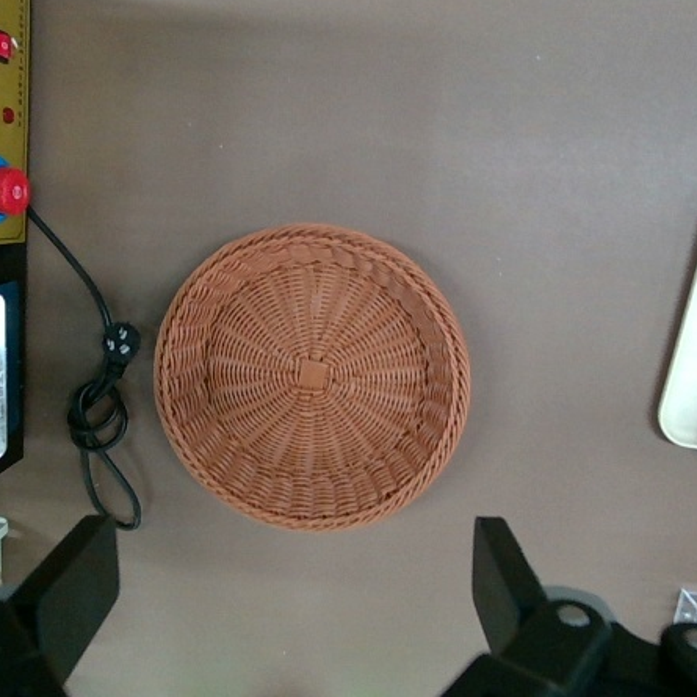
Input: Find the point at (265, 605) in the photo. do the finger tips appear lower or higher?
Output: Higher.
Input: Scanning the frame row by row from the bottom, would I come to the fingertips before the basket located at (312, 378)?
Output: Yes.
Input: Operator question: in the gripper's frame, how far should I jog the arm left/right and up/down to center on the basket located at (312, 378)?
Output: 0.7 in left / 2.7 in down.
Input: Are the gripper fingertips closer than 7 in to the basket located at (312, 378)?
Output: No.
